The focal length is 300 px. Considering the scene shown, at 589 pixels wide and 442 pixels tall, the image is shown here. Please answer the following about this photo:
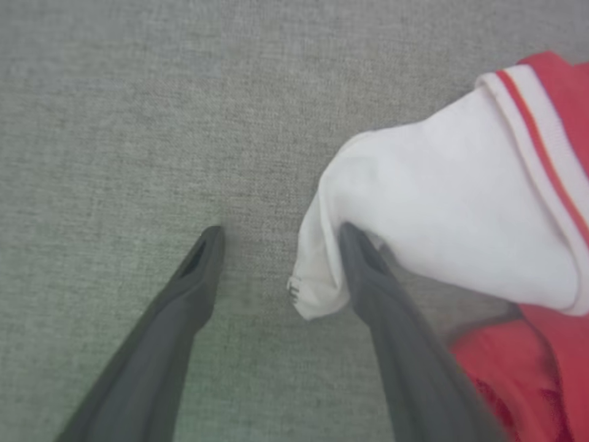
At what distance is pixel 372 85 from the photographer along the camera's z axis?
0.119 m

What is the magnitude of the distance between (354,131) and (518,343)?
9.5 cm

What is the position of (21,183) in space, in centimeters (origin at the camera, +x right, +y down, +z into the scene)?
(-10.0, -1.4, 10.7)

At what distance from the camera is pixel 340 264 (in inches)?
3.71

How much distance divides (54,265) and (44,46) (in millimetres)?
88

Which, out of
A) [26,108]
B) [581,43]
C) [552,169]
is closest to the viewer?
[552,169]

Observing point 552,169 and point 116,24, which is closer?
point 552,169

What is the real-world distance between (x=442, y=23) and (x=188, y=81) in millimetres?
113

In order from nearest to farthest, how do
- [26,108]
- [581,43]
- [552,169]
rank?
[552,169] → [26,108] → [581,43]

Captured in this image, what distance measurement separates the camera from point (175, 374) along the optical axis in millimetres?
70

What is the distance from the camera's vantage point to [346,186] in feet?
0.310

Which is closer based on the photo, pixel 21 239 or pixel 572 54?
pixel 21 239

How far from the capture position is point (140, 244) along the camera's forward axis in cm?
10.6

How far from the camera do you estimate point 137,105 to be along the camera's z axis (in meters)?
0.113

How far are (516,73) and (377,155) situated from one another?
2.28 inches

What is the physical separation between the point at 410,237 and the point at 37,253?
0.128 meters

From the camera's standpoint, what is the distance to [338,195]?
0.095 m

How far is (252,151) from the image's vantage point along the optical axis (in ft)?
0.368

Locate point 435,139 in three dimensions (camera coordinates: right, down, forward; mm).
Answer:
(47, -28, 99)

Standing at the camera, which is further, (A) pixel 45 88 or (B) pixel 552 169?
(A) pixel 45 88

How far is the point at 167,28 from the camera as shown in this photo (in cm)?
11.8

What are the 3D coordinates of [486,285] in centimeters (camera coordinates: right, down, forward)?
(6.2, 2.1, 9.5)

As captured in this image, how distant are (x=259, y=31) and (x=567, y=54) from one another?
14.2 centimetres
